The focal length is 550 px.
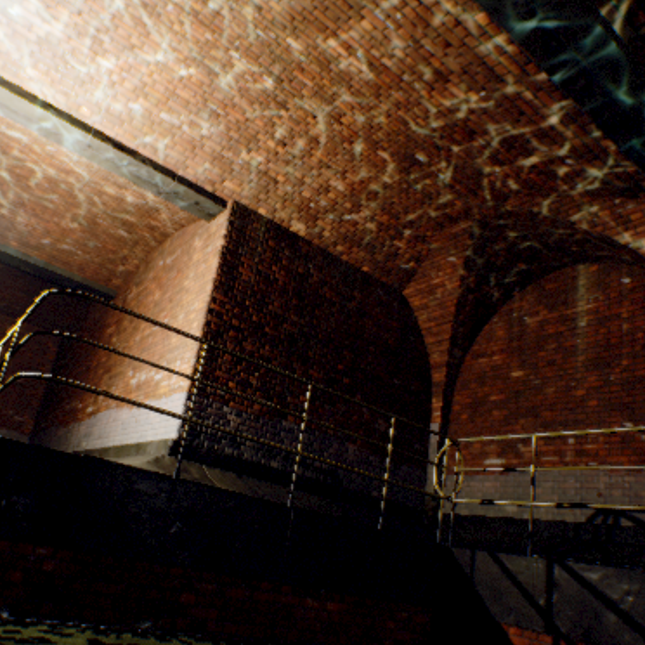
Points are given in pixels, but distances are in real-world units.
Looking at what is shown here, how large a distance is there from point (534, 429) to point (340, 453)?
3.02 m

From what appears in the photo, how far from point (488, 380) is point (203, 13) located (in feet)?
23.1

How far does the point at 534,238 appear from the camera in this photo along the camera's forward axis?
8.97 m

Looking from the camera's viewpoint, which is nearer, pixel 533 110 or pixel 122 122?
pixel 533 110

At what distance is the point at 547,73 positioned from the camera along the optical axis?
5.74 meters

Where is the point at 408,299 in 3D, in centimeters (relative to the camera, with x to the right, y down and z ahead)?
(153, -39, 1049)

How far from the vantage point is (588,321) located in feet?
29.2

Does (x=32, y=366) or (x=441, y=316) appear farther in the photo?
(x=32, y=366)

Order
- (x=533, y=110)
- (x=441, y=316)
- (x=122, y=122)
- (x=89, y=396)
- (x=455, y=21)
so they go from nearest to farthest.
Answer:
(x=455, y=21) < (x=533, y=110) < (x=122, y=122) < (x=441, y=316) < (x=89, y=396)

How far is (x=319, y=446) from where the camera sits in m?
8.47

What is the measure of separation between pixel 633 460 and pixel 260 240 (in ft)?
19.7

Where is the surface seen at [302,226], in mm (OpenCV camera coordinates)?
(-358, -1498, 9007)

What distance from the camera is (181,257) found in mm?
9443

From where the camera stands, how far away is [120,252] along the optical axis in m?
11.1

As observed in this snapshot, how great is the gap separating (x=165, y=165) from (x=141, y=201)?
1535 millimetres

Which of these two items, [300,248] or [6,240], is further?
[6,240]

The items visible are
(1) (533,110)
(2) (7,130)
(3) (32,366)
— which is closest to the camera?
(1) (533,110)

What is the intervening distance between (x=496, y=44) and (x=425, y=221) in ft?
11.0

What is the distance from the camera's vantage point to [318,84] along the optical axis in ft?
22.2

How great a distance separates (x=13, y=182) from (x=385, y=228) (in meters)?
6.46

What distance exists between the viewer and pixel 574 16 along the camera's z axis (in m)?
5.20

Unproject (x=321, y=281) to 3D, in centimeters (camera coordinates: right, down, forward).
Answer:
(-5, -64, 927)

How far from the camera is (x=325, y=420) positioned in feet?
28.4
